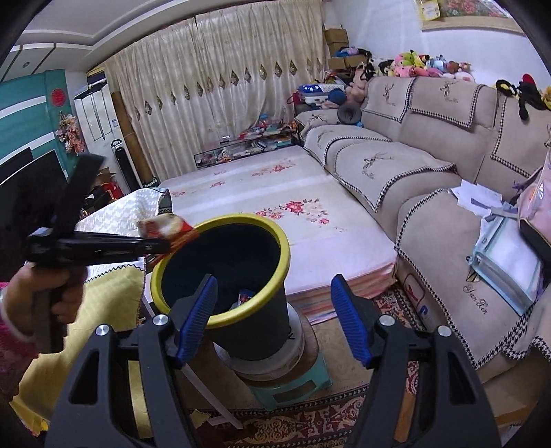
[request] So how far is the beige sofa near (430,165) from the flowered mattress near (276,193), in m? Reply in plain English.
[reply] Somewhere around 1.04 metres.
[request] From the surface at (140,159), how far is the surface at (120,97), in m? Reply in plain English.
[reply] The distance is about 1.03 metres.
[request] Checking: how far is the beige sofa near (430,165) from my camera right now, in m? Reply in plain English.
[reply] About 0.83 metres.
